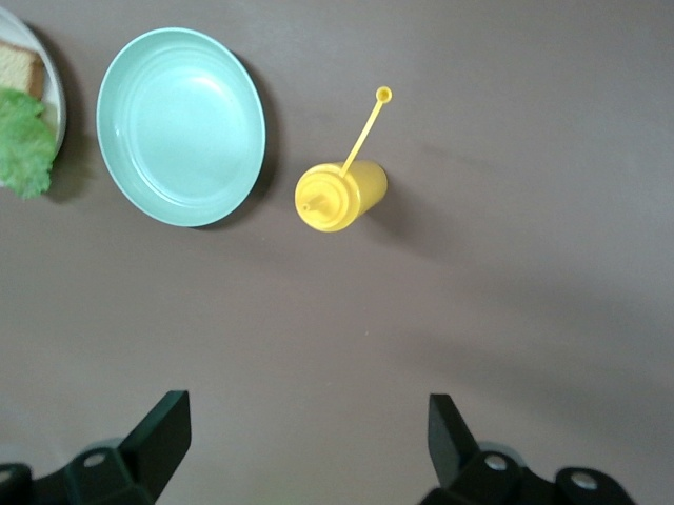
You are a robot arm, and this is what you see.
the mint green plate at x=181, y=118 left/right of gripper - left
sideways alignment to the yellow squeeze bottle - right: 0.9 cm
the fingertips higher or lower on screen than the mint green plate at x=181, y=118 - lower
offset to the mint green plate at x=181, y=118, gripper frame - left: 15.8 cm, up: 17.4 cm, forward: 30.1 cm
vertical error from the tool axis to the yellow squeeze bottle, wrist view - up: 8.7 cm
